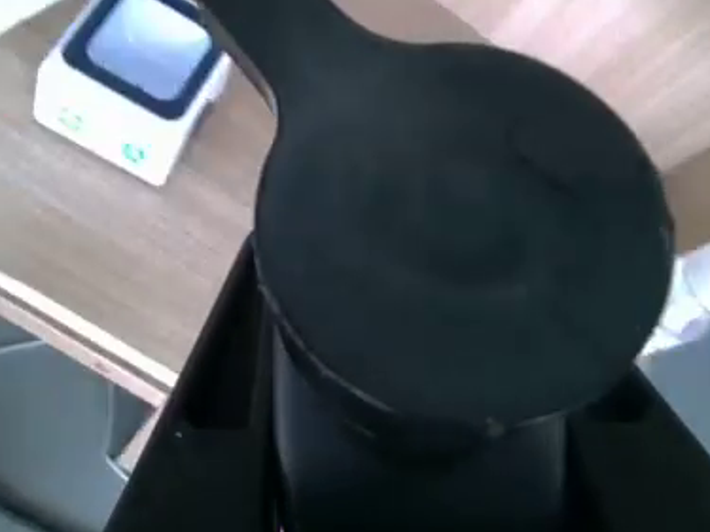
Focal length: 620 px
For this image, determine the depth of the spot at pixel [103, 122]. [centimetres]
39.3 cm
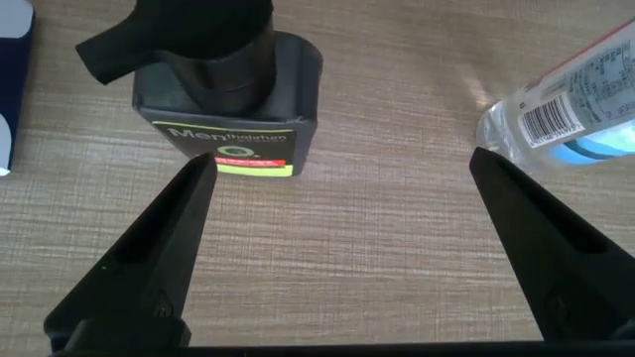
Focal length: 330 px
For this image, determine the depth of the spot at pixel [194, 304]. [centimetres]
17.9 cm
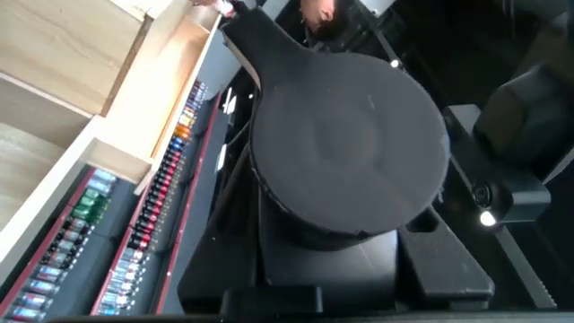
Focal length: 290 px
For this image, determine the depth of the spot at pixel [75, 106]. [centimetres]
73.7 cm
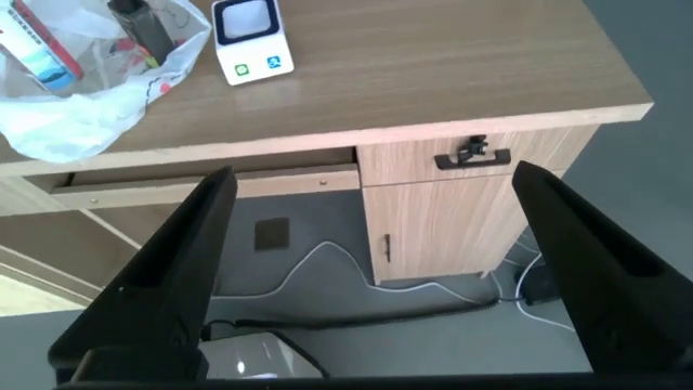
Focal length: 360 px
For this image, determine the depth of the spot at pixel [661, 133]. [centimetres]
135.6 cm
